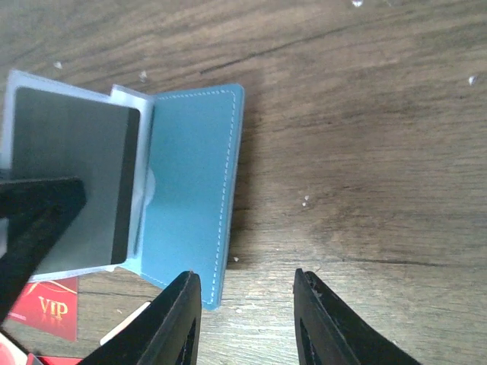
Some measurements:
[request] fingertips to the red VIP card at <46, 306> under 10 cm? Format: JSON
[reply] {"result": false}
